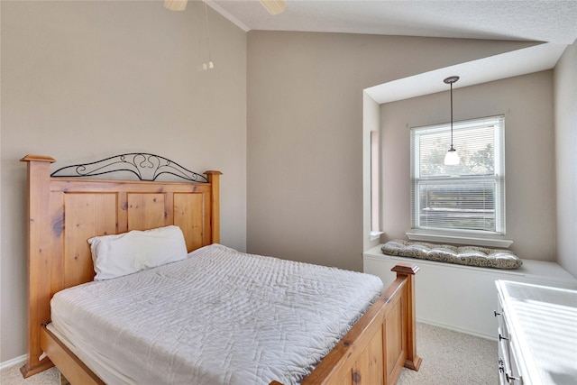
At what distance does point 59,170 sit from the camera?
7.11 feet

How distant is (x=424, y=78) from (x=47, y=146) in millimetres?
3443

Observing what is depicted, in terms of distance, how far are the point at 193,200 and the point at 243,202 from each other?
89 cm

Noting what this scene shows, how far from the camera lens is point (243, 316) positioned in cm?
139

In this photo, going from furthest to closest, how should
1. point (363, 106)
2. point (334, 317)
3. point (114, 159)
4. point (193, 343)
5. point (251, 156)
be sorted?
1. point (251, 156)
2. point (363, 106)
3. point (114, 159)
4. point (334, 317)
5. point (193, 343)

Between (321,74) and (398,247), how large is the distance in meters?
2.19

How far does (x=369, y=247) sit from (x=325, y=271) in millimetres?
1191

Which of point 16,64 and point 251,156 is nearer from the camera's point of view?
point 16,64

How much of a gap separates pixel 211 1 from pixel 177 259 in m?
3.09

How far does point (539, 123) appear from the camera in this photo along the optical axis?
2.57 meters

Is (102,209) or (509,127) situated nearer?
(102,209)

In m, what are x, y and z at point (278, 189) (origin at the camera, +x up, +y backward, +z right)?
(0.04, -3.55, -0.14)

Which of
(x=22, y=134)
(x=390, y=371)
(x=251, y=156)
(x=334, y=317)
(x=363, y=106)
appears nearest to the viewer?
(x=334, y=317)

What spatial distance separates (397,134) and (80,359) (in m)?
3.55

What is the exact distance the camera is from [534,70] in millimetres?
2543

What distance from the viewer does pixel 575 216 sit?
6.57 ft

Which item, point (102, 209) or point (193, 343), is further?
point (102, 209)

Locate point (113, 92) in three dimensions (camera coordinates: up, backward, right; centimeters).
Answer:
(92, -247, -161)

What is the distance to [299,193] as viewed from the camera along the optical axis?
339 centimetres

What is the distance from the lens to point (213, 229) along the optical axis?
125 inches

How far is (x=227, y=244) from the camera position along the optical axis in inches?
139

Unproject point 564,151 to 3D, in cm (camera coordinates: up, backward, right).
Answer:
(33, -220, 227)

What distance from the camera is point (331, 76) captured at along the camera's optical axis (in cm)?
317
